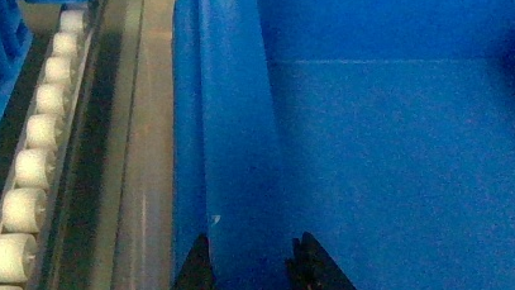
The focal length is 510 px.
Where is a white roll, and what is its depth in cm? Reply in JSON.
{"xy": [12, 255], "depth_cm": 31.1}
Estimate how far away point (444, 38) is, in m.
0.321
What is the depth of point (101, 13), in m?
0.523
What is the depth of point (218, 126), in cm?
10.7
